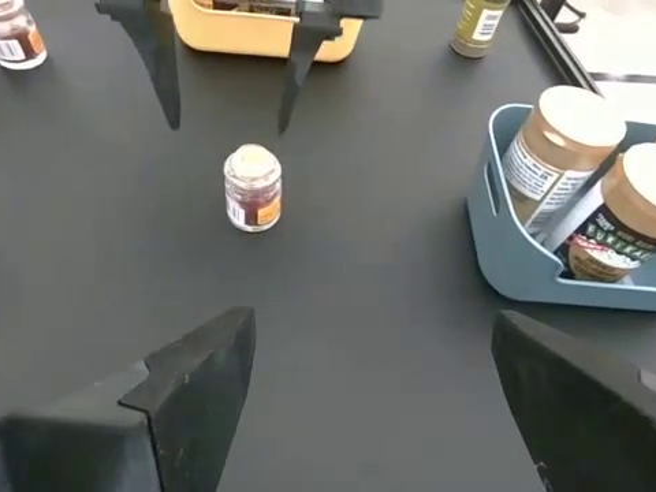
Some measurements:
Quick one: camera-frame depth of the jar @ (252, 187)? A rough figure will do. 12 inches
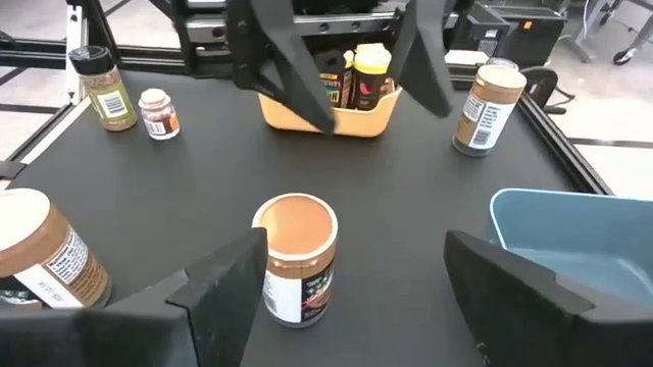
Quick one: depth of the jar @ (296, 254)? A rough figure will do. 8 inches
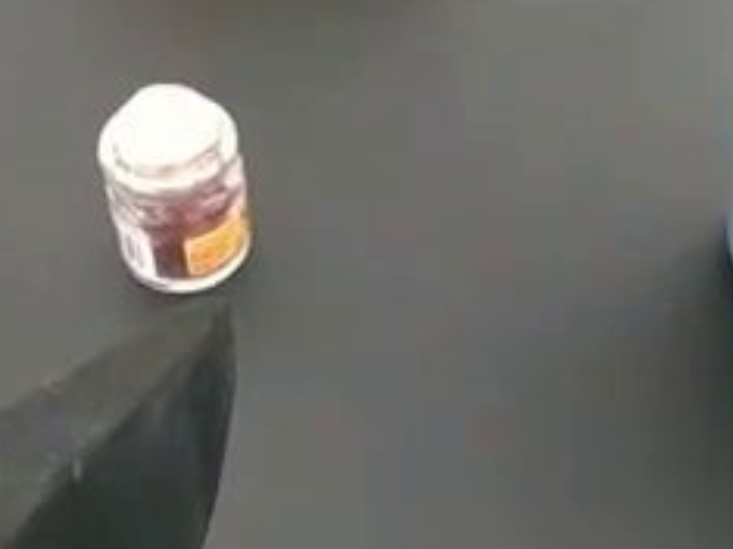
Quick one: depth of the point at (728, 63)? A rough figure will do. 15 inches
